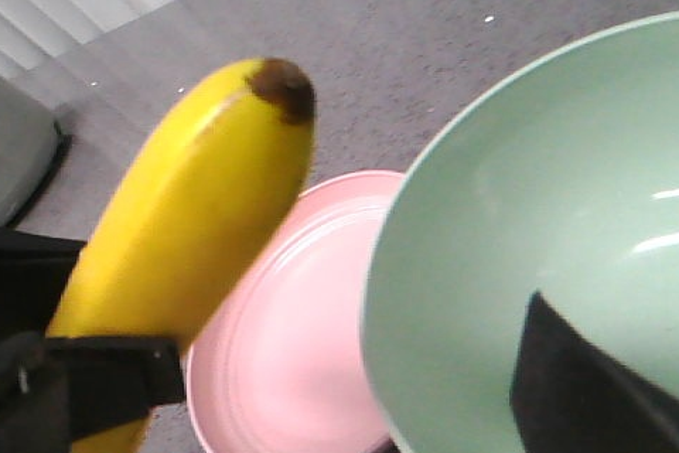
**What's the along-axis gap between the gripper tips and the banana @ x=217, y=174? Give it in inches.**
1.9 in

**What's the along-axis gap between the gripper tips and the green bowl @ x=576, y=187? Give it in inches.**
7.6 in

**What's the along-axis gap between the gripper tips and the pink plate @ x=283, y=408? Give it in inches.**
9.2 in

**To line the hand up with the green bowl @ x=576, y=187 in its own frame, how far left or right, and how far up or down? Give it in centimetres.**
Right by 13.1 cm / down by 3.9 cm

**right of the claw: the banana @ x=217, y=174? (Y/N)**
N

